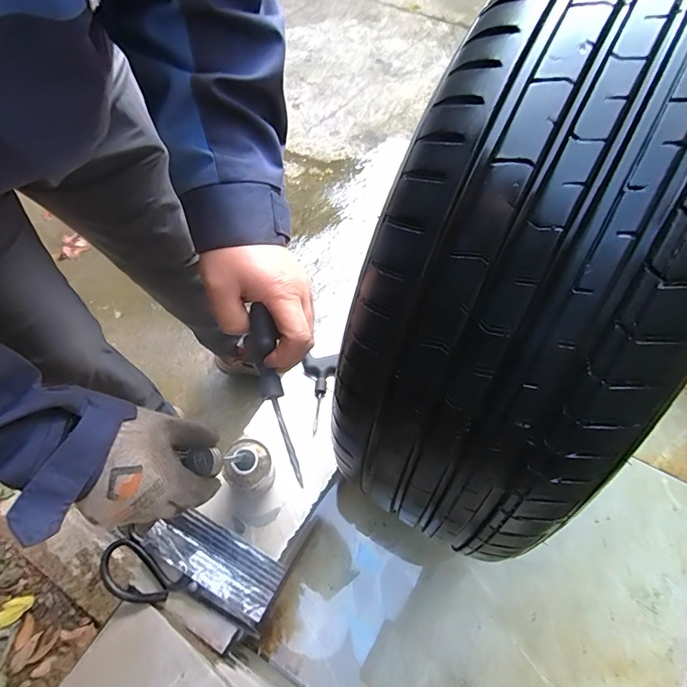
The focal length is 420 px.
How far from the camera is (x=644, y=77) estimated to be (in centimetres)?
23.0

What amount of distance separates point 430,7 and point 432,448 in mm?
2037

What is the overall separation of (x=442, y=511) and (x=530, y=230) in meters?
0.246

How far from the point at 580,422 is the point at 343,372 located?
0.180m

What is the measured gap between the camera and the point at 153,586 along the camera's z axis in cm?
53.8

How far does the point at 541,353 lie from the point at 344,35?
1.943 m

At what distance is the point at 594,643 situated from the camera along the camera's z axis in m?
0.578

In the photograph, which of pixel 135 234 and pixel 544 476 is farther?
pixel 135 234

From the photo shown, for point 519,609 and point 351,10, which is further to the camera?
point 351,10

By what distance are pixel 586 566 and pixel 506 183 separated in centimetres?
63.0

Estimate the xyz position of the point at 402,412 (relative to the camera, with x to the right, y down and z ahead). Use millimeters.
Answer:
(46, 54, 325)

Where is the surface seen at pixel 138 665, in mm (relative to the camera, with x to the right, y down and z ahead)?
(-238, 374, 483)

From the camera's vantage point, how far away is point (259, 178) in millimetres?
337

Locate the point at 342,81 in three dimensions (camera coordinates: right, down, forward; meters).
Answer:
(-0.006, -1.023, 1.621)

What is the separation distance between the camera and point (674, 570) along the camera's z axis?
0.601m

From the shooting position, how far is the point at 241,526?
57.4 cm

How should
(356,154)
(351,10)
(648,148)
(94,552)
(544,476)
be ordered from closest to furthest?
(648,148) → (544,476) → (94,552) → (356,154) → (351,10)

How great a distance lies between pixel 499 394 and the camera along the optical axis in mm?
279

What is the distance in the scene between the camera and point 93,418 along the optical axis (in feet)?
1.137

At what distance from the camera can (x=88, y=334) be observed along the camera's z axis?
0.575m

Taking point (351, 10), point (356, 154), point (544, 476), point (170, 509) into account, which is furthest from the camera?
point (351, 10)

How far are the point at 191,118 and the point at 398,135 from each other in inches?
51.71
